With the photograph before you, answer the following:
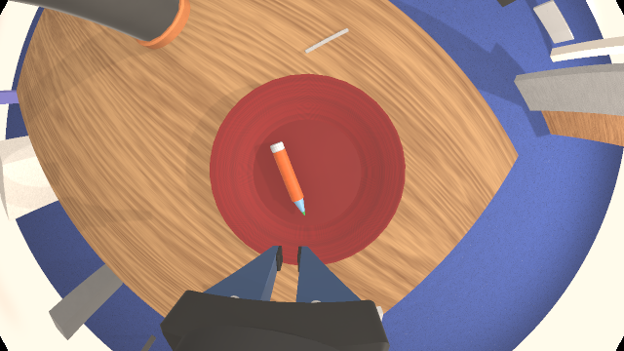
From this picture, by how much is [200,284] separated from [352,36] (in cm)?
40.7

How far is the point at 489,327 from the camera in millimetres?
1315

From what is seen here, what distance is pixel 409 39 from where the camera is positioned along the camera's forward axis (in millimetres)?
211

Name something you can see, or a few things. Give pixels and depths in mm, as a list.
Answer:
- marker (288,175): 229 mm
- plate (324,160): 240 mm

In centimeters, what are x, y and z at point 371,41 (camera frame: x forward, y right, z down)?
(21.3, 6.9, -15.5)

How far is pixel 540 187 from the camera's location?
99.3 centimetres

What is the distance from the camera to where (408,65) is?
21.9 centimetres

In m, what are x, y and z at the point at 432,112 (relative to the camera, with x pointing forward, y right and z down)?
(0.231, 0.147, -0.077)

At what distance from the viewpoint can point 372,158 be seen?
234 millimetres

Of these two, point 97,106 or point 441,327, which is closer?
point 97,106

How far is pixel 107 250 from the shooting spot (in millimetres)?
282

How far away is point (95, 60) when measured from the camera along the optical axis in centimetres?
20.5

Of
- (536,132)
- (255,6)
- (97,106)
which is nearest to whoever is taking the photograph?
(255,6)

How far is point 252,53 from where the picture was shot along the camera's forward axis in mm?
217

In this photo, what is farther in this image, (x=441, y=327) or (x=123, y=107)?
(x=441, y=327)

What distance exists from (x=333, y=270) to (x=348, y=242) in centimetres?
5.9

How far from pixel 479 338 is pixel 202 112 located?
9.350ft

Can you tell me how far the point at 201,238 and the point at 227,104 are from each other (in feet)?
0.595
